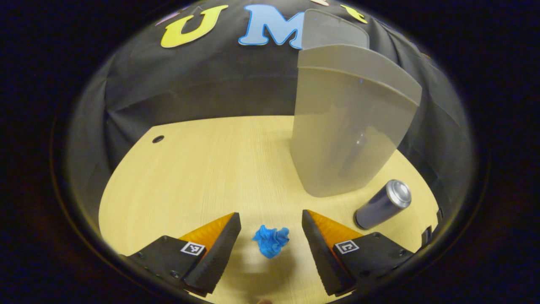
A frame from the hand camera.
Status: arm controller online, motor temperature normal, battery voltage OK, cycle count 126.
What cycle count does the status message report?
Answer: 126 cycles
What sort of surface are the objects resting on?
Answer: A light wooden tabletop
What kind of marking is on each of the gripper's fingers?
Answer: Each finger has a small black and white square marker on it.
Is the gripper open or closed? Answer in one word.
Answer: Open
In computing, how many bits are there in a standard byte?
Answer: Eight bits
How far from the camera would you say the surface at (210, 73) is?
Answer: 36.0 centimeters
